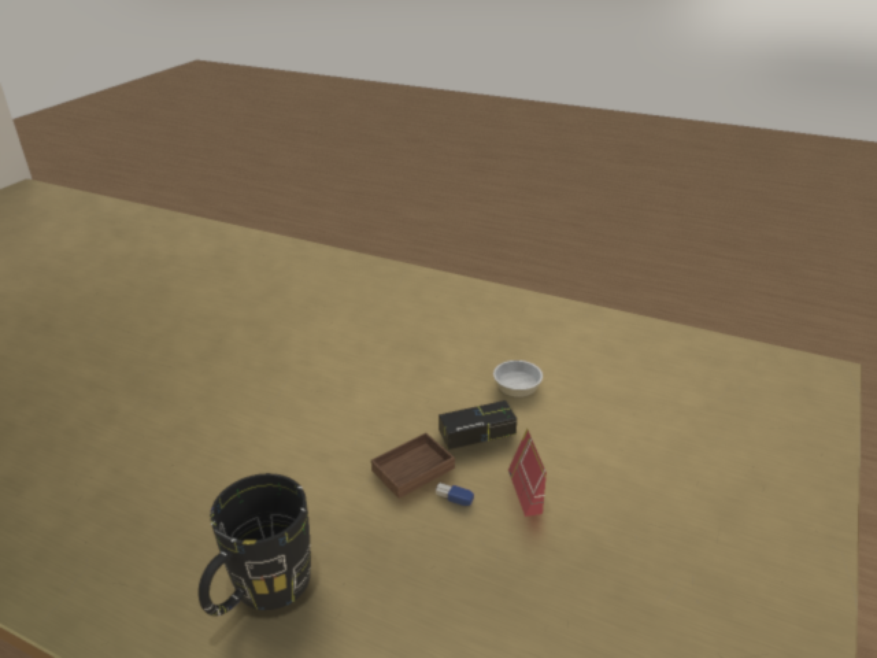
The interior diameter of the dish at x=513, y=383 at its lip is 6 cm.
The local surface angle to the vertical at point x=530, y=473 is 18°.
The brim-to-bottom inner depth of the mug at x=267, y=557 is 10 cm.
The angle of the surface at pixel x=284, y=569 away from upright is 4°.
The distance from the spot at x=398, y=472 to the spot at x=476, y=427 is 11 cm.
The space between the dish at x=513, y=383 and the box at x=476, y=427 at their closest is 4 cm.
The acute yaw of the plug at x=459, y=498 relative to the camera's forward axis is 65°.
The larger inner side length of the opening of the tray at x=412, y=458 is 7 cm.
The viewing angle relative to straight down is 57°.
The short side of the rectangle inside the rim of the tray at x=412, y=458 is 5 cm.
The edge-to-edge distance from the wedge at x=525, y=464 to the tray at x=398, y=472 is 6 cm.
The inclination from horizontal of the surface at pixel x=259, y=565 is 88°.
